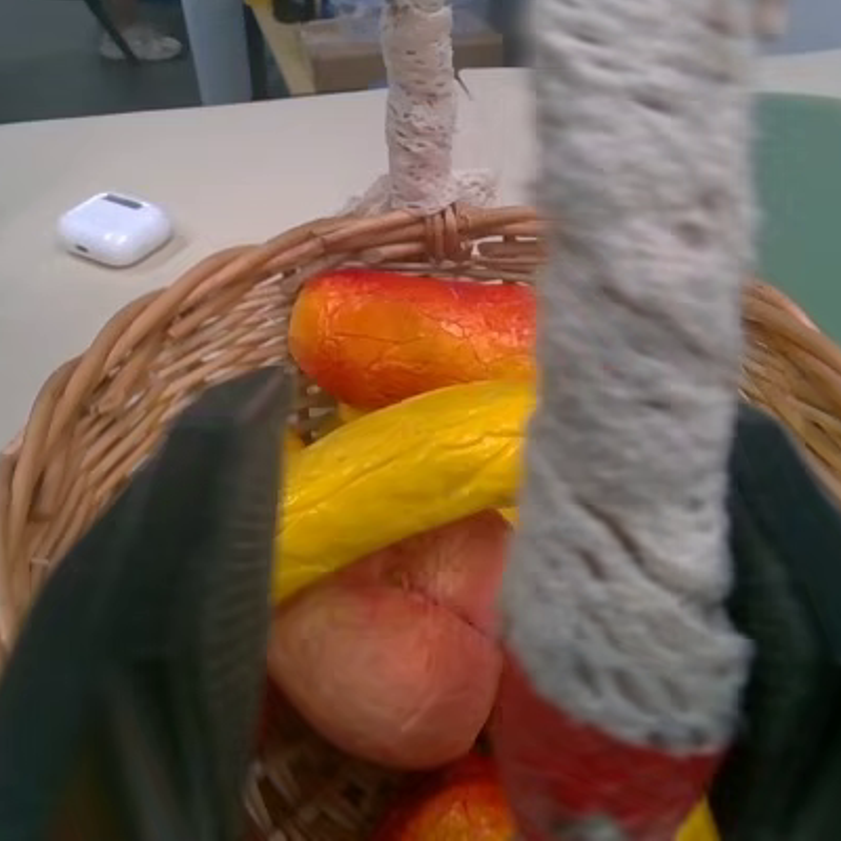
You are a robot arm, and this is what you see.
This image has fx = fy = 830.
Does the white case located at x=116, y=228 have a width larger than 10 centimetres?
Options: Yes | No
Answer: No
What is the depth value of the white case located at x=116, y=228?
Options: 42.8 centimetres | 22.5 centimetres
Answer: 42.8 centimetres
